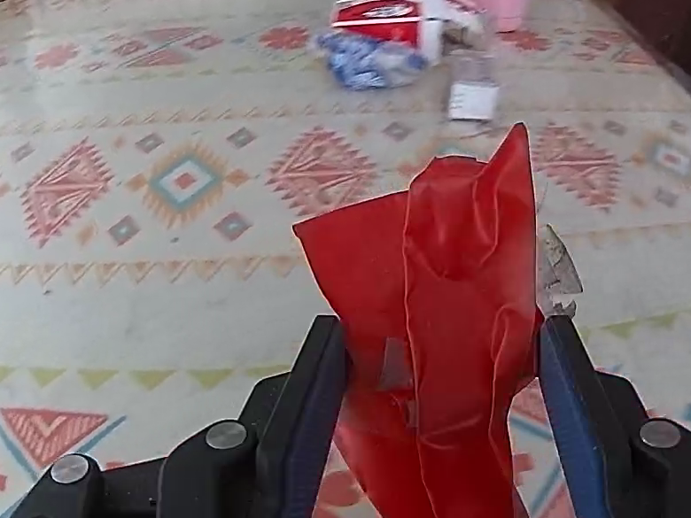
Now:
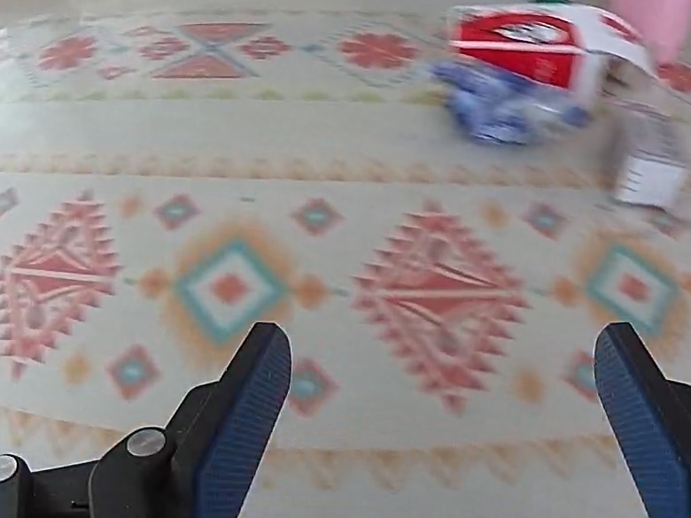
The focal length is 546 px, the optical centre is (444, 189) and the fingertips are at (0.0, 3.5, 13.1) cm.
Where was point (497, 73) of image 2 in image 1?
[363, 39]
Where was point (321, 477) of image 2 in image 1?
[242, 273]
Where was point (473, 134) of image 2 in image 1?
[347, 83]
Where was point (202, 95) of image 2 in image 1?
[161, 75]
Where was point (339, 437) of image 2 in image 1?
[253, 250]
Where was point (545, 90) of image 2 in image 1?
[394, 46]
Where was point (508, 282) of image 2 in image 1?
[367, 165]
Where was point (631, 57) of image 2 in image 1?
[465, 22]
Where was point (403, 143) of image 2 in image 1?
[300, 93]
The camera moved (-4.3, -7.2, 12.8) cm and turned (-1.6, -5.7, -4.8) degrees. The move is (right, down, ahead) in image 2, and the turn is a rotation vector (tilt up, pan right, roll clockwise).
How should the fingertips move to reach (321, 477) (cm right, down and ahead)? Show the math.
In image 1: (242, 273)
Lens distortion: too large to triangulate
Depth by eye: about 17.0 cm
Right of the camera: about -4.4 cm
Down from the camera: about 10.2 cm
From the fingertips = (right, down, depth) - fingertips = (-4.4, 10.2, 17.0) - (0.0, 3.5, 13.1) = (-4.4, 6.7, 3.9) cm
Between the fingers? no
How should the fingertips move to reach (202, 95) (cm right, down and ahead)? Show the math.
In image 1: (161, 75)
Lens distortion: too large to triangulate
Depth by eye: about 32.3 cm
Right of the camera: about -15.6 cm
Down from the camera: about -6.1 cm
From the fingertips = (right, down, depth) - fingertips = (-15.6, -6.1, 32.3) - (0.0, 3.5, 13.1) = (-15.6, -9.6, 19.2) cm
Between the fingers? no
